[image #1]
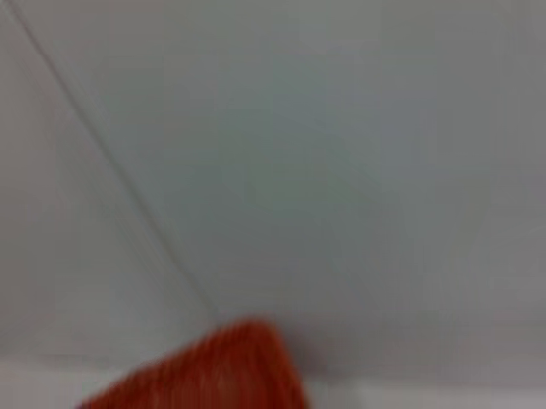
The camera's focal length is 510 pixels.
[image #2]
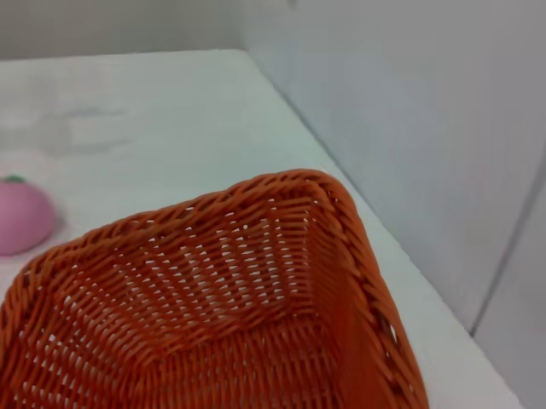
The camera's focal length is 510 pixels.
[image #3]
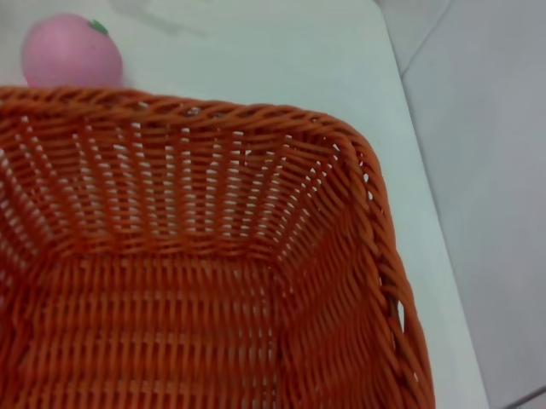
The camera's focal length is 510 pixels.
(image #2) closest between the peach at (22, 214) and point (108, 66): peach at (22, 214)
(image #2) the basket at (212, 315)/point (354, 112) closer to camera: basket at (212, 315)
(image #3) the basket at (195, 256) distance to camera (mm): 361
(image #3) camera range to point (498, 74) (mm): 417
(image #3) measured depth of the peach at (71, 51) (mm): 389
